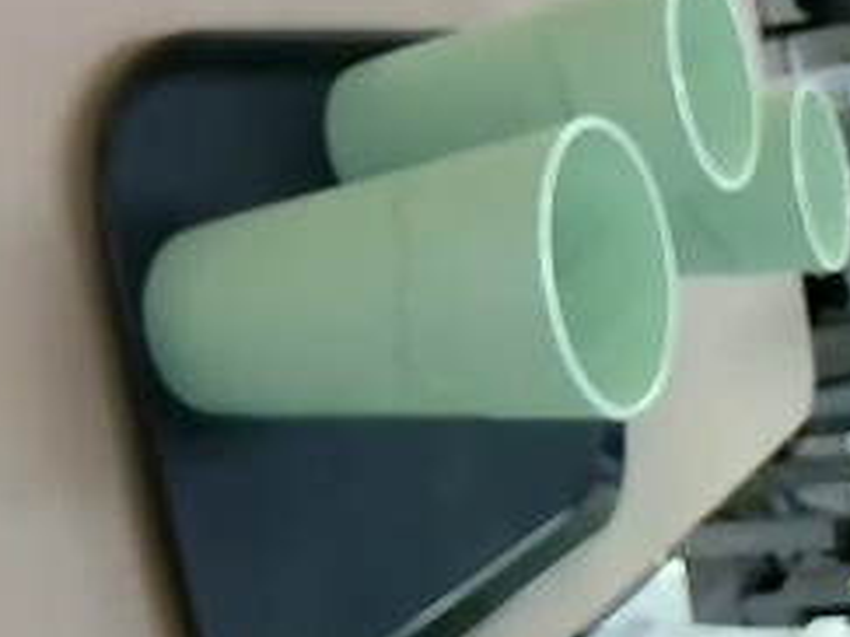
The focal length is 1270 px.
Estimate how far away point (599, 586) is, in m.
0.674
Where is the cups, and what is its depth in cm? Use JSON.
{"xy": [428, 278], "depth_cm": 34.4}
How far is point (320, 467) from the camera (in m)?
0.484
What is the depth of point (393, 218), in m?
0.359
